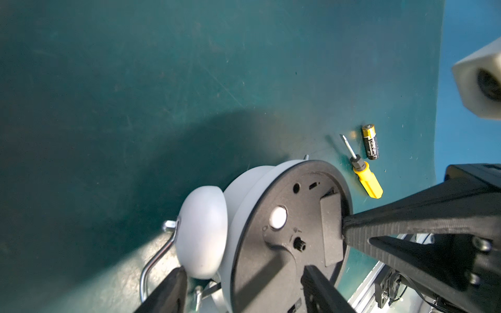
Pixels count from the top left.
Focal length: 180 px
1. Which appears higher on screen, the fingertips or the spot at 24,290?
The fingertips are higher in the image.
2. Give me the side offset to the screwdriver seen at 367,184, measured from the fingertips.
16.9 cm to the right, approximately.
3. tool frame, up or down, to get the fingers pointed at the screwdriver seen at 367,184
Shift down.
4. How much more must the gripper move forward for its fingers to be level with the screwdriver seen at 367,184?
I'd say 14.8 cm.
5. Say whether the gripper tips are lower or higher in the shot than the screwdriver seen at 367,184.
In the shot, the gripper tips appear lower than the screwdriver seen at 367,184.
